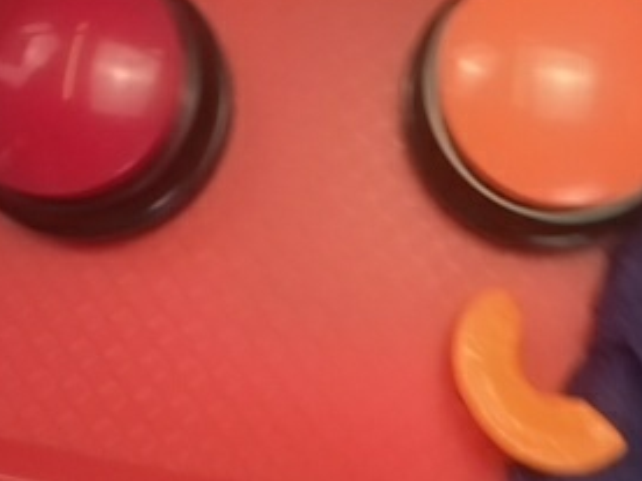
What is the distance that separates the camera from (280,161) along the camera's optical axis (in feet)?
0.81

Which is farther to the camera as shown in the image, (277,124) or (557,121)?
(277,124)

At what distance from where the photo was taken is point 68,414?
0.785 ft

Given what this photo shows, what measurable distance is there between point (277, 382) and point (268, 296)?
27mm

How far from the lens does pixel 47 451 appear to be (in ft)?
0.78

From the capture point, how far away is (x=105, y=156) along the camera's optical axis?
218 millimetres

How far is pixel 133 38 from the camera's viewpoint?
0.721 ft

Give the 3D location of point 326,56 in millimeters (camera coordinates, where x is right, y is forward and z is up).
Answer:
(2, 252, 58)

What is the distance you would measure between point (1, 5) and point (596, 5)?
163mm

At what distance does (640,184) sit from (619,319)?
0.04m

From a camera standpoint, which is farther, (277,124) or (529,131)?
(277,124)

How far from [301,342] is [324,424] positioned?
0.03 metres

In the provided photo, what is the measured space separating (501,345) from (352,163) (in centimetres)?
7.4

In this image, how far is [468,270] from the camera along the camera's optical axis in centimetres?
23.8

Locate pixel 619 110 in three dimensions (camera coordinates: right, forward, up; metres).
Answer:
(0.082, 0.209, 0.036)

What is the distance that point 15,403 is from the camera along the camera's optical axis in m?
0.24

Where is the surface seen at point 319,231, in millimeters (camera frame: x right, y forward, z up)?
(-1, 243, 3)

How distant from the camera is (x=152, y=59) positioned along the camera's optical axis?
0.22 m

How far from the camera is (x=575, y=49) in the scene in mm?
211

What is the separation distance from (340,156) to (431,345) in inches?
2.58
